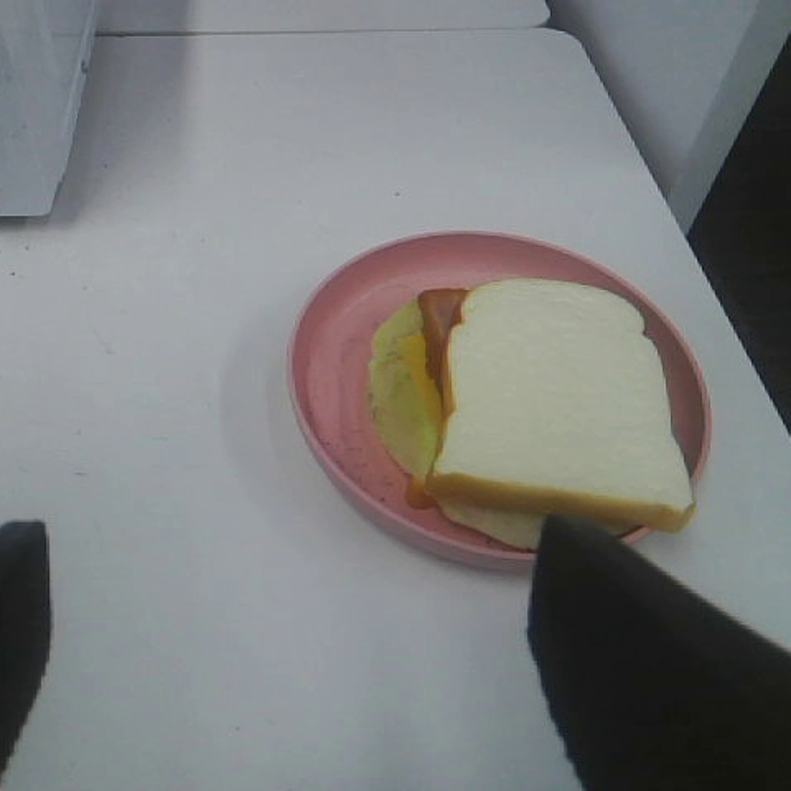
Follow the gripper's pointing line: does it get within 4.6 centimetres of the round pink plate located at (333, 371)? No.
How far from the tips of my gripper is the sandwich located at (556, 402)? Approximately 28.2 centimetres.
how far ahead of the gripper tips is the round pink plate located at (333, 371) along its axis Approximately 31.0 centimetres.
